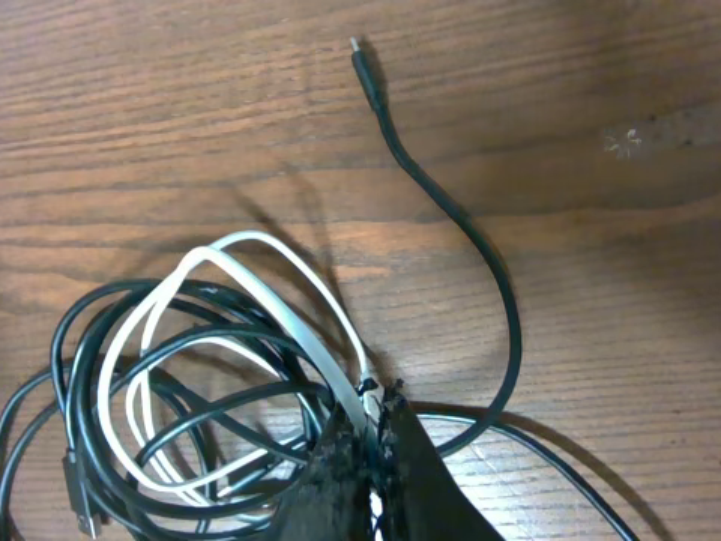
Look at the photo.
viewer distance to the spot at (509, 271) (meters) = 0.206
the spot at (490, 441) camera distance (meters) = 0.202
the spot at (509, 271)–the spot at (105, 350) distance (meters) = 0.194
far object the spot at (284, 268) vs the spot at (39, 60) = spot at (39, 60)
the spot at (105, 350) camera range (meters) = 0.236
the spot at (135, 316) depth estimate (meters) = 0.216
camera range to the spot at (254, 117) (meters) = 0.234
